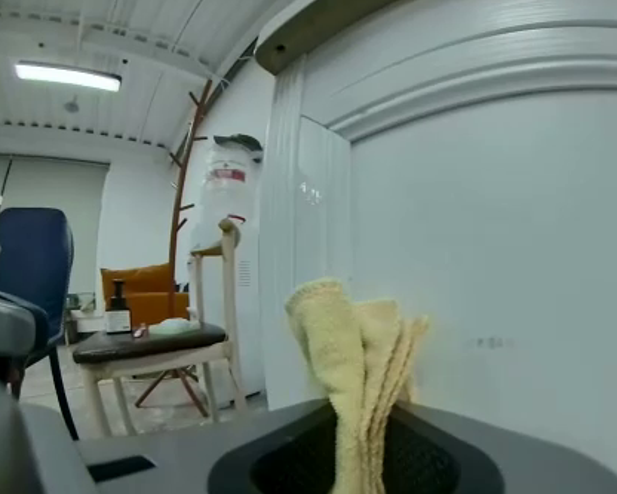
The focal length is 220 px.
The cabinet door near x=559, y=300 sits 5.4 cm from the camera.
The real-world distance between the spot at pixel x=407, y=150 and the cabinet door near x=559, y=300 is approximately 11.2 cm.
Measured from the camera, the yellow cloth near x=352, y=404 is 7.5 cm away.
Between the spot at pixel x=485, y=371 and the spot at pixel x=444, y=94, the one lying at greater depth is the spot at pixel x=444, y=94.
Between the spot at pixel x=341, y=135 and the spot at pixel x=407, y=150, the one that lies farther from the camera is the spot at pixel x=341, y=135.
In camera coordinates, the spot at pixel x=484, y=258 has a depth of 8.2 cm.
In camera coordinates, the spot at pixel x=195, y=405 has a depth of 91.2 cm.
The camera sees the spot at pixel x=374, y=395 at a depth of 7.5 cm.
